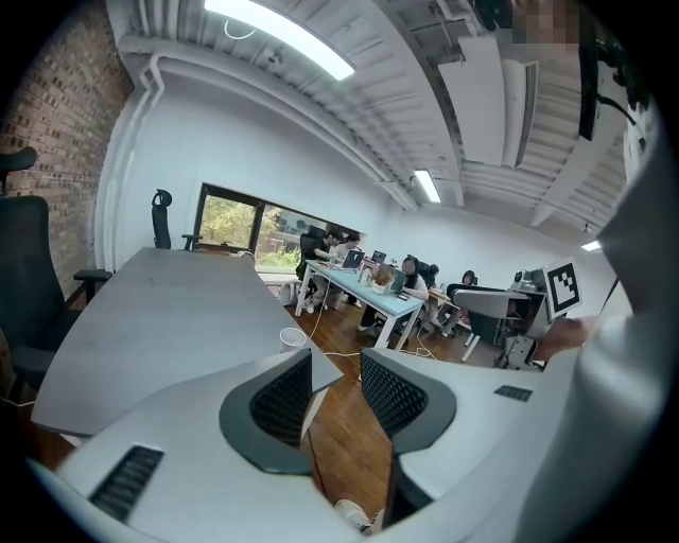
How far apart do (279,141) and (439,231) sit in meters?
4.109

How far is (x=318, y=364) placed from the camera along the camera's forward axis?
1.479 ft

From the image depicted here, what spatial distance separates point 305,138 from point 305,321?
109.56 inches

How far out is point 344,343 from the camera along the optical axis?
5.715ft

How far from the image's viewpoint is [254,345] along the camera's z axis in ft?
1.453

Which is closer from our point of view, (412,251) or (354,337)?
(354,337)

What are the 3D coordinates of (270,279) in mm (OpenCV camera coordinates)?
(-1086, 166, 2539)

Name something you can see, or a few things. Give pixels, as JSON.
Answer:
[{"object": "cup", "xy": [292, 340]}]

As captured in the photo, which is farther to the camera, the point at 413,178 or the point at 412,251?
the point at 412,251

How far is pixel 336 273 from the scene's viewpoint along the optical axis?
165.7cm

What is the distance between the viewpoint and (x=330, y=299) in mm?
2344

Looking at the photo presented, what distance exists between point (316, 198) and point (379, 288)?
7.151 ft

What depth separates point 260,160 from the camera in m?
1.872

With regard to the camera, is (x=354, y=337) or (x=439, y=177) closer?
(x=354, y=337)

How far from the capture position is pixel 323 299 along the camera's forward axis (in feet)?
7.095

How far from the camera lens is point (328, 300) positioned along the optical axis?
2339 mm

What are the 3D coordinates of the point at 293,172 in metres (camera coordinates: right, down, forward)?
(-0.672, -1.547, 2.278)

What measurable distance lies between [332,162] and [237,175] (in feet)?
5.676
